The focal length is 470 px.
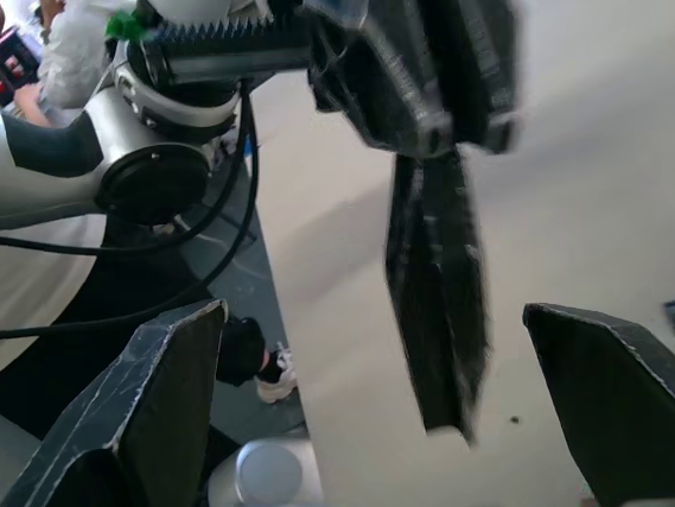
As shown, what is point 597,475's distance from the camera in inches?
3.11

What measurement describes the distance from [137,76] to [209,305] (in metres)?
0.197

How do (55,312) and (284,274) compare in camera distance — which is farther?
(55,312)

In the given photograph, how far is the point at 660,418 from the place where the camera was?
6.3cm

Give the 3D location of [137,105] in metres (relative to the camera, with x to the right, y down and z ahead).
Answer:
(-0.107, -0.079, 0.253)

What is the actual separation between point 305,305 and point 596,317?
0.274 metres

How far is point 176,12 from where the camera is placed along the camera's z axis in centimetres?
22.1

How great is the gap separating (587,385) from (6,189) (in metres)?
0.288

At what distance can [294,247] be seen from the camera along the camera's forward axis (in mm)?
392

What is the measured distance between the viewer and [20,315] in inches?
22.34

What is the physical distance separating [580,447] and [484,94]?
6.5 cm

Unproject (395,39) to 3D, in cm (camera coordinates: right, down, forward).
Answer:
(0.9, -3.3, 7.2)

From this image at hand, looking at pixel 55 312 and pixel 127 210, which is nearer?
pixel 127 210

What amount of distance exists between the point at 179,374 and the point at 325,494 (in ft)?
0.669

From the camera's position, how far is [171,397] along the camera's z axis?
0.071 meters

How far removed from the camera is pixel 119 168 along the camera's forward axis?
258mm

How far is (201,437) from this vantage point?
0.085 metres

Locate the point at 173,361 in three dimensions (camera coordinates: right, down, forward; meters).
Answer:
(-0.026, 0.017, 0.073)

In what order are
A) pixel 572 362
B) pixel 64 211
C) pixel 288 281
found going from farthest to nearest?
1. pixel 288 281
2. pixel 64 211
3. pixel 572 362

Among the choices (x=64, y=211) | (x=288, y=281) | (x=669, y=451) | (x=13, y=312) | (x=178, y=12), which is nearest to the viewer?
(x=669, y=451)

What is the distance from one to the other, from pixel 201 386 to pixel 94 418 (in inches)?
1.04

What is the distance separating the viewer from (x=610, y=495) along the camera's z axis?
0.075m

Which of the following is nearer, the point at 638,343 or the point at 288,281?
the point at 638,343
